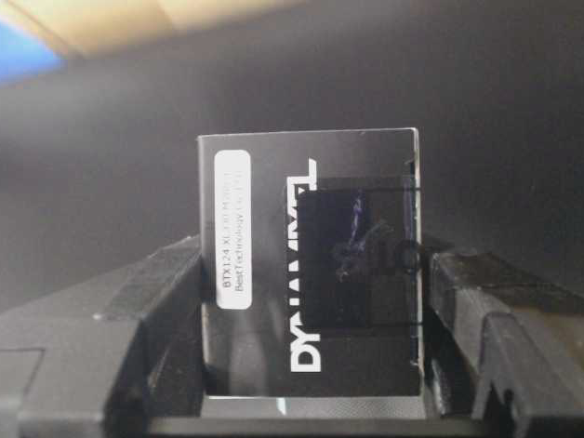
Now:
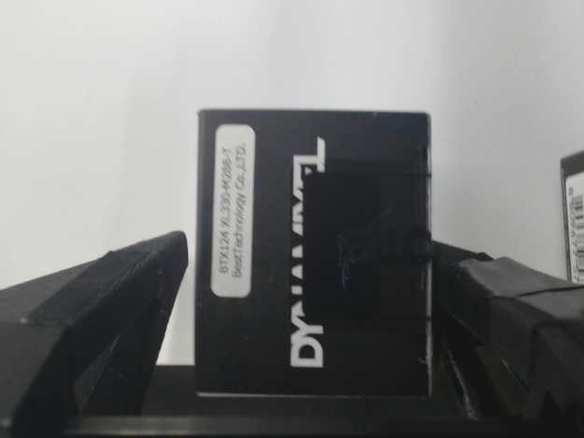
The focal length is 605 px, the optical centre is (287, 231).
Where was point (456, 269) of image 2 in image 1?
on the gripper
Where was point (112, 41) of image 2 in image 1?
out of view
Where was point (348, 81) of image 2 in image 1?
out of view
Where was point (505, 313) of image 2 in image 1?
on the gripper
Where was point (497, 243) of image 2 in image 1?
out of view
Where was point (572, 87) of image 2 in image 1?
out of view
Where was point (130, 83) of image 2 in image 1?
out of view
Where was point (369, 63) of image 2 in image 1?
out of view
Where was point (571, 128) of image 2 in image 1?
out of view
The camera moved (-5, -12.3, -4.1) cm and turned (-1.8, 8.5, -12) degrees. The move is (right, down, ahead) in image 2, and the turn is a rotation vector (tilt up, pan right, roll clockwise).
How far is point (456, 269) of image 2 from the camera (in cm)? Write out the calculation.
Match in image 1: it moves with the camera, so can't triangulate
Depth: about 12.1 cm
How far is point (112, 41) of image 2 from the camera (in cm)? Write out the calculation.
Match in image 1: out of view, so can't triangulate
Depth: about 18.1 cm
